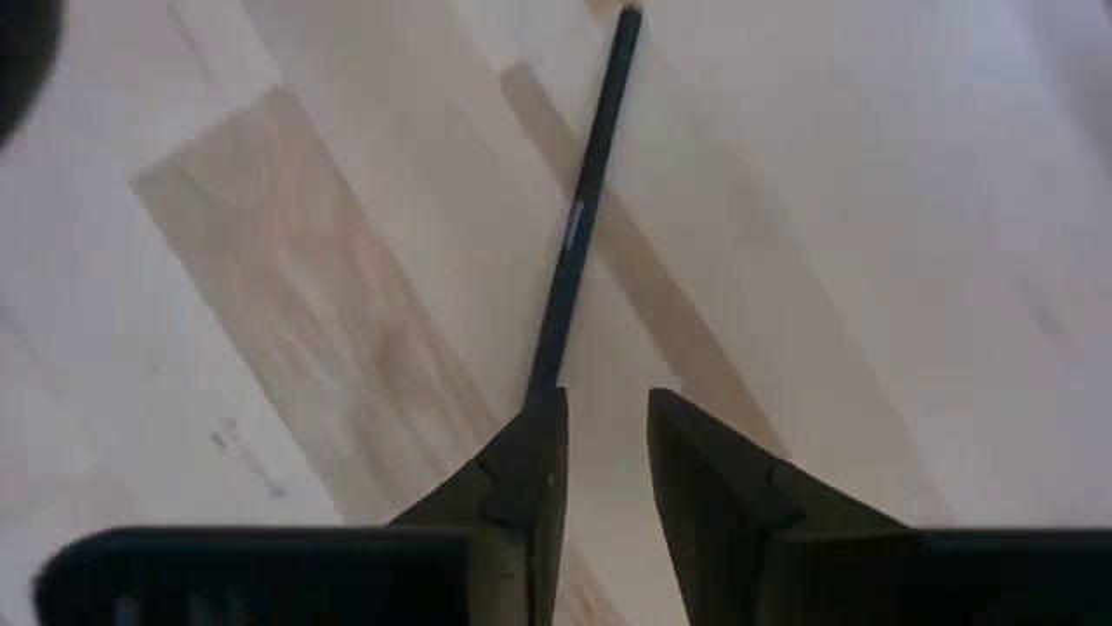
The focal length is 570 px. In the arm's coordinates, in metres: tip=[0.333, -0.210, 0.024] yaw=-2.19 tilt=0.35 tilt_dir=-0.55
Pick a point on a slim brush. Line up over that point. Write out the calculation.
Slim brush: pixel (582, 228)
Where the gripper would land: (604, 394)
Gap right in the image ≈ -0.005 m
Gap up in the image ≈ 0.042 m
Image right, in the arm's axes = (cos(yaw), sin(yaw)) = (cos(-2.19), sin(-2.19)) = (-0.580, -0.814)
Image up, in the arm's axes = (-sin(yaw), cos(yaw)) = (0.814, -0.580)
Move = gap right × image right + gap up × image up = -0.005 × (-0.580, -0.814) + 0.042 × (0.814, -0.580) = (0.037, -0.020) m
Goal = tip + move = (0.333, -0.210) + (0.037, -0.020) = (0.370, -0.230) m
Distance to move = √(0.037² + (-0.020)²) = 0.042 m
Lined up already (within 0.02 m)? 0.042 ≥ 0.02, so no
